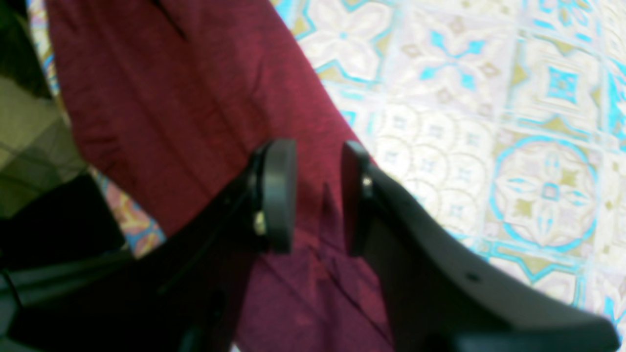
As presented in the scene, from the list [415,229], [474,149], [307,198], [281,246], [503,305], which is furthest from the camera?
[474,149]

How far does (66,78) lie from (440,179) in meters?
0.30

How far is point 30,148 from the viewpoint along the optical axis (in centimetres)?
92.8

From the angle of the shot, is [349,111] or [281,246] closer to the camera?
[281,246]

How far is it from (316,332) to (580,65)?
0.976 feet

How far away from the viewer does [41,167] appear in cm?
92.3

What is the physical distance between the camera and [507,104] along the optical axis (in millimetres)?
211

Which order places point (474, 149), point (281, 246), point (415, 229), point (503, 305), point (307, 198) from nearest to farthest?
1. point (503, 305)
2. point (415, 229)
3. point (281, 246)
4. point (307, 198)
5. point (474, 149)

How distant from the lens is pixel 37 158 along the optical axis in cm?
92.6

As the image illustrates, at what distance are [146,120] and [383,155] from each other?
181 mm

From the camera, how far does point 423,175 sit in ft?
0.66

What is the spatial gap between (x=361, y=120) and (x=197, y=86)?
0.13 metres

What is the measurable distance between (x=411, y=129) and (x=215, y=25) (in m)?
0.17

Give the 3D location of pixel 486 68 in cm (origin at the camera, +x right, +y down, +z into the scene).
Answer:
(14.0, -8.7, 21.4)

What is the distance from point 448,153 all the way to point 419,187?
3.5cm

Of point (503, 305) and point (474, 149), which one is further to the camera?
point (474, 149)

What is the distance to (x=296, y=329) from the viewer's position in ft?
0.60

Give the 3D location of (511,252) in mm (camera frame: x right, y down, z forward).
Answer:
(146, 56, 196)

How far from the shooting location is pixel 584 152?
208 mm

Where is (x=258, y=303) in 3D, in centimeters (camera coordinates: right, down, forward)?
(-3.7, 8.7, 18.4)

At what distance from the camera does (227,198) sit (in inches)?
3.31

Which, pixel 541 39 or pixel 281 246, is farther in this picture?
pixel 541 39

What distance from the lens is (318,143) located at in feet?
0.61
